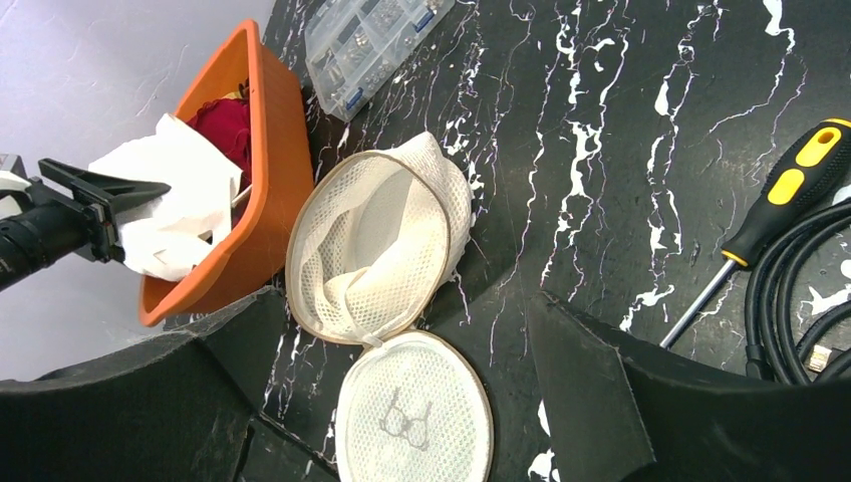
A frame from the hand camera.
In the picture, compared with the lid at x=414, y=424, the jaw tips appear higher.
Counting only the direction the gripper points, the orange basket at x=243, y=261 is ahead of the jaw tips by 210 millimeters.
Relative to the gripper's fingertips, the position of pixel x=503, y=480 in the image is lower.
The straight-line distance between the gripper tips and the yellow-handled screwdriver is 220 millimeters.
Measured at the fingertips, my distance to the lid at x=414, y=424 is 242 millimeters.
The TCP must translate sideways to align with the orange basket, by 189 millimeters left.
